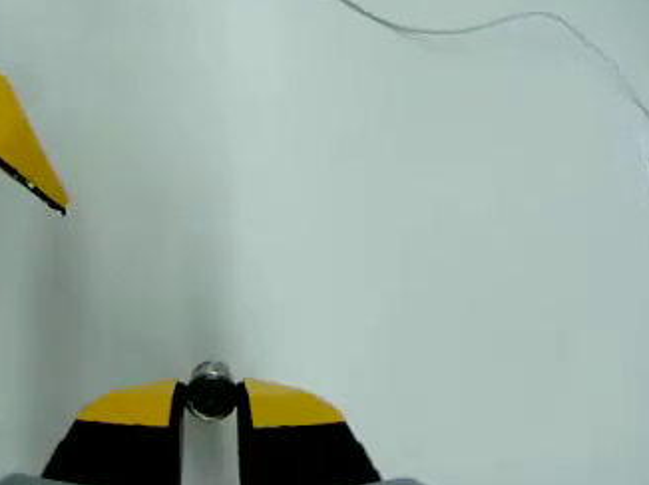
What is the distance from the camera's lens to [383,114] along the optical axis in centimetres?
22.9

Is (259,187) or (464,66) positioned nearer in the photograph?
(259,187)

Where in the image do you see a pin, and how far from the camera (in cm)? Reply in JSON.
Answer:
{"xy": [210, 390], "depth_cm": 11.8}

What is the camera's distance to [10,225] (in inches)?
6.22

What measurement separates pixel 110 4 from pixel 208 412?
9.30 inches

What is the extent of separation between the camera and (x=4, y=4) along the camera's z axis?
0.599 ft

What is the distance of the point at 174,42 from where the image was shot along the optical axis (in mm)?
206

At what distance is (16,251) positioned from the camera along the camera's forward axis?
0.157 m

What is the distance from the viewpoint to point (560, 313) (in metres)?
0.231

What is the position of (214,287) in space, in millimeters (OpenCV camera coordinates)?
(-48, 20, 180)

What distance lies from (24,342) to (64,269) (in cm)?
4.0

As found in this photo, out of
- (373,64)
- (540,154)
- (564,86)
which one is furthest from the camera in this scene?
(564,86)

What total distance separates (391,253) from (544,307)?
0.110m

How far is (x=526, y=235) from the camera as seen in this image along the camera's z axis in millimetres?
237

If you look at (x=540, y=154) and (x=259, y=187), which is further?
(x=540, y=154)

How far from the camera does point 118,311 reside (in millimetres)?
166

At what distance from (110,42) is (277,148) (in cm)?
11.7

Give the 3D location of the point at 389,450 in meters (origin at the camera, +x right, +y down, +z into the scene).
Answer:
(0.036, 0.099, 0.184)
